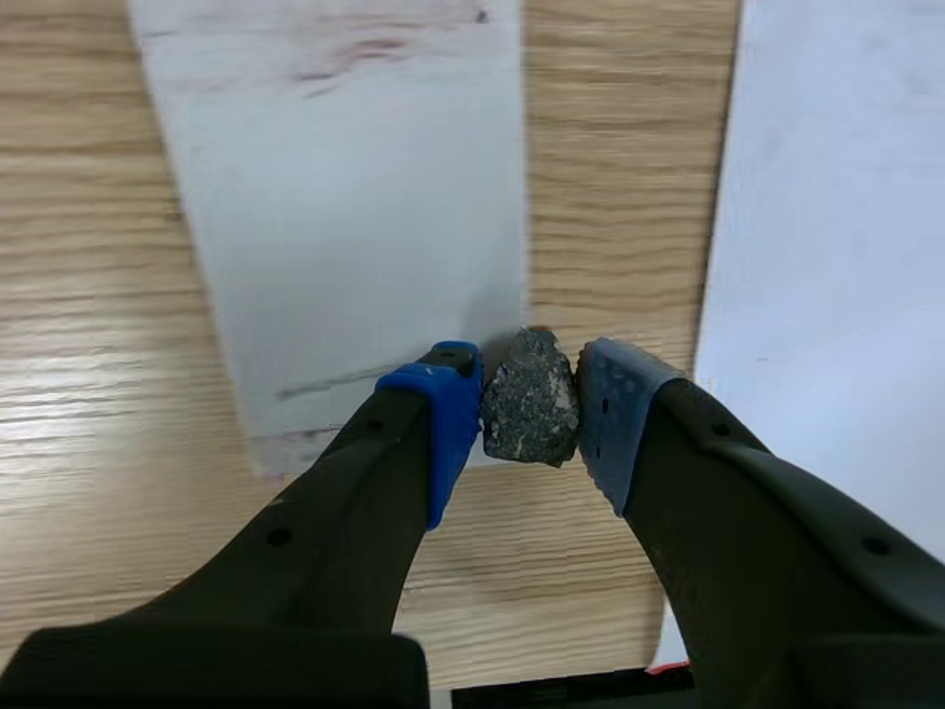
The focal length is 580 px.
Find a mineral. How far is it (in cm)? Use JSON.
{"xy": [530, 396], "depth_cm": 12.7}
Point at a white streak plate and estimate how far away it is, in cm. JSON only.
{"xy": [341, 207], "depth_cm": 10.3}
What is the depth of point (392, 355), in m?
0.116
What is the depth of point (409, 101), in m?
0.097
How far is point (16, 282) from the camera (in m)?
0.114
